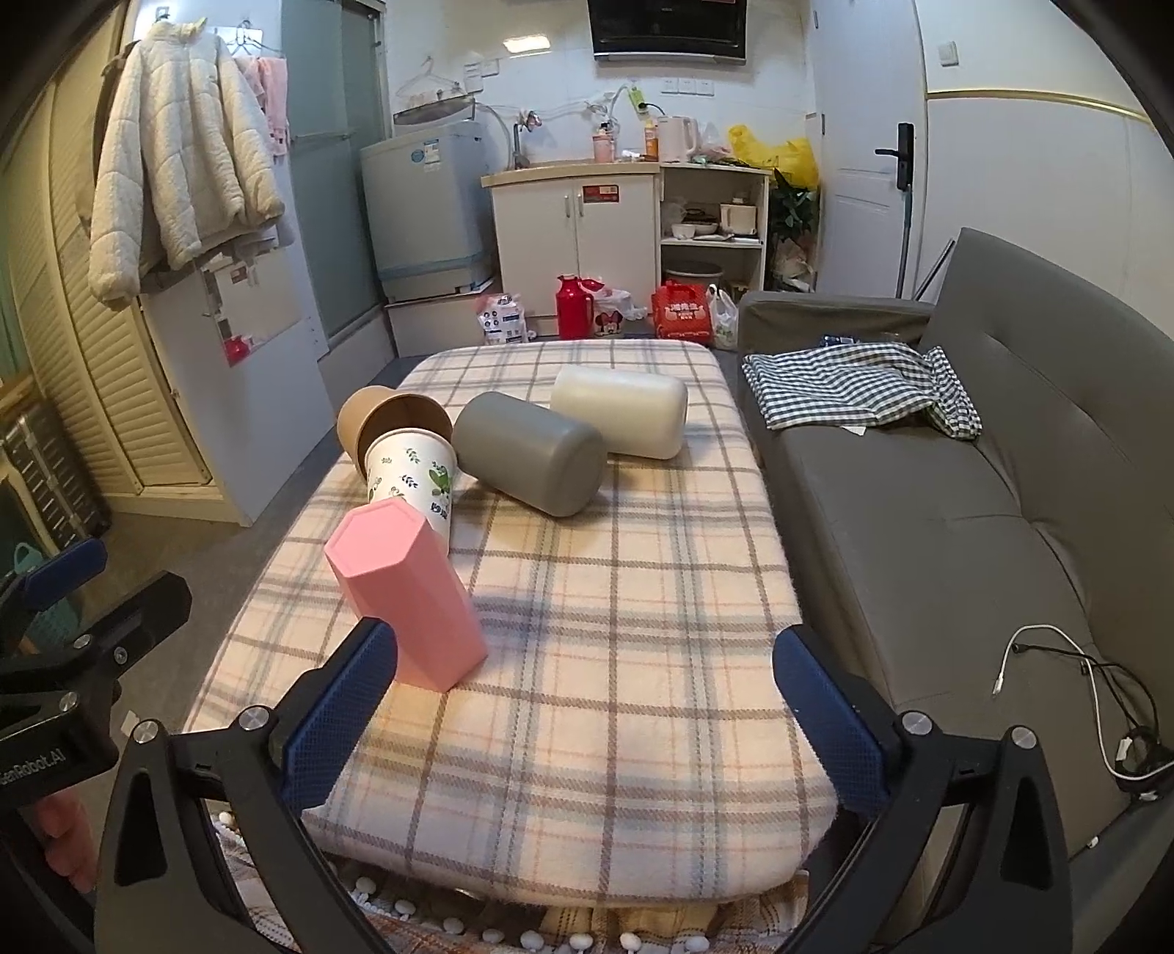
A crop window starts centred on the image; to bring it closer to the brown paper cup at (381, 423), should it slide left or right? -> left
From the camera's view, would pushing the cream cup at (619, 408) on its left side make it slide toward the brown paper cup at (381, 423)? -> no
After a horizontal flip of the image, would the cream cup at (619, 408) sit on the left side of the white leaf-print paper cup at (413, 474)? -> yes
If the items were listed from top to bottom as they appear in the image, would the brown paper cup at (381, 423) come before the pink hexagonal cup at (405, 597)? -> yes
